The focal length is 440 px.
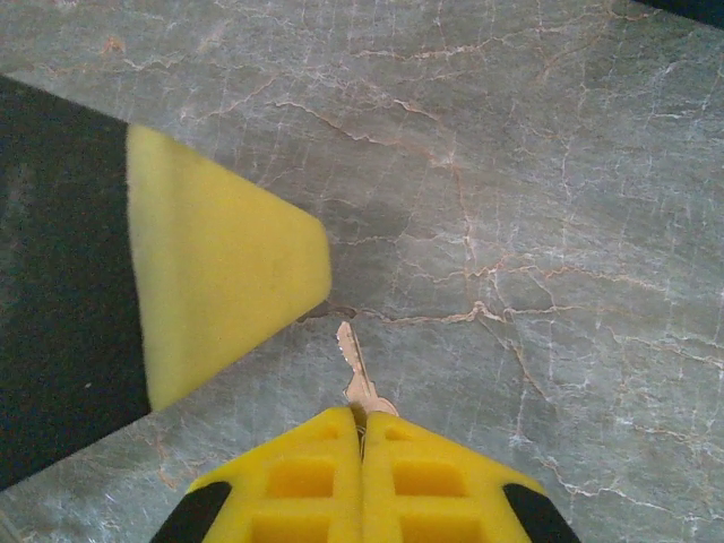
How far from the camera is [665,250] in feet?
0.54

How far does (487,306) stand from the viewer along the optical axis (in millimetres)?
184

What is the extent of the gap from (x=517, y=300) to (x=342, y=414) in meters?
0.12

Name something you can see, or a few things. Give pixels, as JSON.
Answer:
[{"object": "key", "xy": [353, 360]}]

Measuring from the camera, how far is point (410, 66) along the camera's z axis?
0.683 ft

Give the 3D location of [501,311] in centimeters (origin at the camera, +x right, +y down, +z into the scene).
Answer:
(5.6, 1.8, 18.2)

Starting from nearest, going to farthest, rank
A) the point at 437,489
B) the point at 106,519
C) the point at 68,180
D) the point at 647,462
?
the point at 68,180 < the point at 437,489 < the point at 647,462 < the point at 106,519

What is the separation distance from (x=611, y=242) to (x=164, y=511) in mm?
244

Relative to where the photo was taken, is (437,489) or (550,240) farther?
(550,240)

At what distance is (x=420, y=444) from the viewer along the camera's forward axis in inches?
2.99

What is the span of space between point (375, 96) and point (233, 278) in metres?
0.17

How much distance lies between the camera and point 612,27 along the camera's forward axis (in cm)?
18.1

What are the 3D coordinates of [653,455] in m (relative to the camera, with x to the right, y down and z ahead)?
(0.104, 0.068, 0.159)

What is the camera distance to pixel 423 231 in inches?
7.74

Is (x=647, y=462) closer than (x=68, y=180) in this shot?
No

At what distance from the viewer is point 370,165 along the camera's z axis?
0.21 metres

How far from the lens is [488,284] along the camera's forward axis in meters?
0.18

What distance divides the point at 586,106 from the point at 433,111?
2.51 inches
